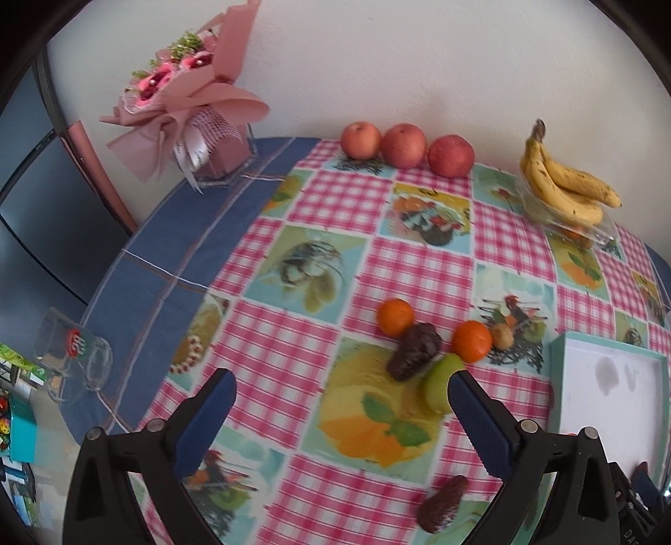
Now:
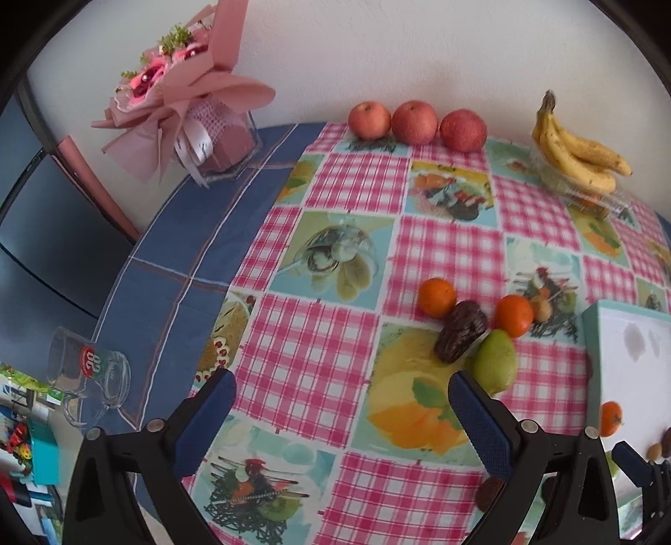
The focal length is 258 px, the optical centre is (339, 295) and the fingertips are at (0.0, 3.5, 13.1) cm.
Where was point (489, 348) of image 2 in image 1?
[439, 371]
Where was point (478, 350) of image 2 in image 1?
[430, 372]
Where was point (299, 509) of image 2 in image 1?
[247, 501]
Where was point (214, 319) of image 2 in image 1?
[191, 318]
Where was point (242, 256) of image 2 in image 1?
[223, 262]
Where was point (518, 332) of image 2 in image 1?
[472, 358]
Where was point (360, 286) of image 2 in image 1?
[325, 300]
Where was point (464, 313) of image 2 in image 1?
[417, 335]
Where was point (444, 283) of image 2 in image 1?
[404, 304]
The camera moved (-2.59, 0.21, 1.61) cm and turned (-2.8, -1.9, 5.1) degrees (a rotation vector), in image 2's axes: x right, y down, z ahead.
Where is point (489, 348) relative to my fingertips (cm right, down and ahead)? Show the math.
Same point in image 1: (439, 371)
Lens distortion: too large to triangulate
Depth by eye: about 17.5 cm
Right of the camera: about 11.7 cm
Down from the camera: about 4.2 cm
From the fingertips = (right, down, depth) - fingertips = (11.7, 4.2, 17.5) - (0.0, 3.5, 13.1) = (11.7, 0.7, 4.4) cm
If I closed now, would that point be between the fingertips? no
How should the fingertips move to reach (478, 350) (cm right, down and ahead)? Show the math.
Same point in image 1: (430, 372)
Lens distortion: too large to triangulate
Depth by eye: about 18.4 cm
Right of the camera: about 11.3 cm
Down from the camera: about 4.5 cm
From the fingertips = (right, down, depth) - fingertips = (11.3, 4.5, 18.4) - (0.0, 3.5, 13.1) = (11.3, 1.0, 5.3) cm
If I closed now, would that point be between the fingertips? no
